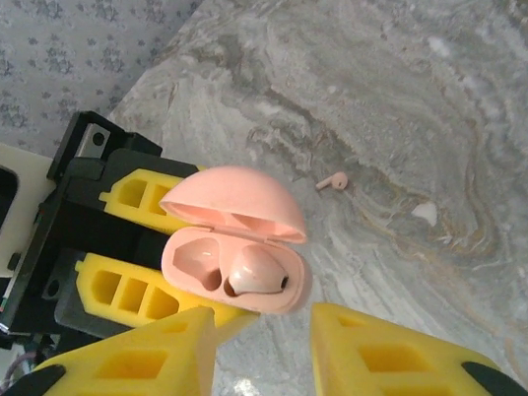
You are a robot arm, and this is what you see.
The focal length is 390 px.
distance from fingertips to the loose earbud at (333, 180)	286 millimetres.
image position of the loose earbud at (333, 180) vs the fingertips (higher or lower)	Higher.
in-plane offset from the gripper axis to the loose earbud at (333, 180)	Right by 72 millimetres, down by 88 millimetres.
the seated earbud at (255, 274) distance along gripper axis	16 millimetres.
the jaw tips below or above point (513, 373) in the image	Above.
